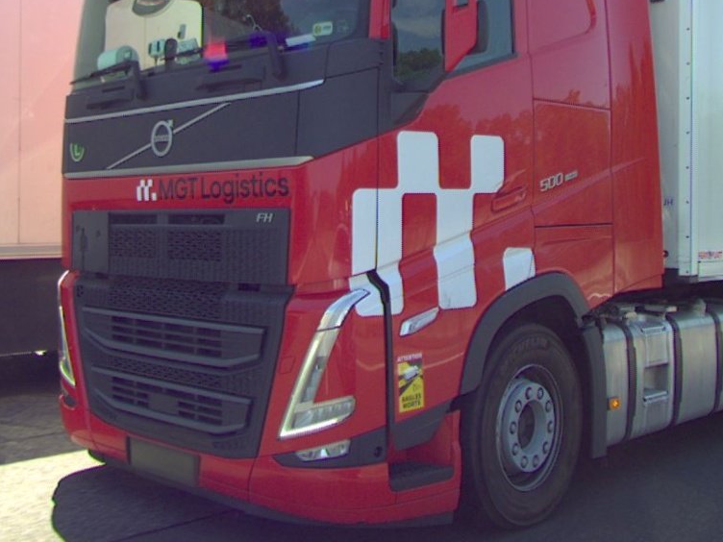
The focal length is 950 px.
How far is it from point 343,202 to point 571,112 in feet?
4.58

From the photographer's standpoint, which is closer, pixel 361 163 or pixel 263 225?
pixel 361 163

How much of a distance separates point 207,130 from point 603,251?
2.19 m

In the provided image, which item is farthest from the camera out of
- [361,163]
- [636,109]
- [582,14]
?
[636,109]

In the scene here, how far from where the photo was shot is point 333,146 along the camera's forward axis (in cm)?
441

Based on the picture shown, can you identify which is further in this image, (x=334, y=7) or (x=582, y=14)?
(x=334, y=7)

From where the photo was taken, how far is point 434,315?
429 cm

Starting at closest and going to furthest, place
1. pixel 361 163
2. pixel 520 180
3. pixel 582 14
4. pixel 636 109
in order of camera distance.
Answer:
pixel 361 163, pixel 520 180, pixel 582 14, pixel 636 109

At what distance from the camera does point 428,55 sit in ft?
17.0

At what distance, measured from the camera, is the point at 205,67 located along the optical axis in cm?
529

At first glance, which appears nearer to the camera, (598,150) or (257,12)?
(598,150)

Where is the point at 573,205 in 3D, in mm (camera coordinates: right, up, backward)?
(1071, 332, -5102)

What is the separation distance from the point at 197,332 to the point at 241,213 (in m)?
0.70

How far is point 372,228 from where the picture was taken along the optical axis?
14.1 feet

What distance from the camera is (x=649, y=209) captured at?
5.74 meters

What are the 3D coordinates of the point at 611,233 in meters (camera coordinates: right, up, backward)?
(1.32, 0.20, -5.37)

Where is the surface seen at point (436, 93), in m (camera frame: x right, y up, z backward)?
(0.33, 0.76, -4.29)

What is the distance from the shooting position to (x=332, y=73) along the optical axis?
4425 mm

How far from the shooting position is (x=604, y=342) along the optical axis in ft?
18.4

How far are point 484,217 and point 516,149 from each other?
421 millimetres

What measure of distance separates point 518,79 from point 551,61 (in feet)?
1.03

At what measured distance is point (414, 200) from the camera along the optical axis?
14.0ft

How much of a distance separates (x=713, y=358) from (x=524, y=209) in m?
2.38
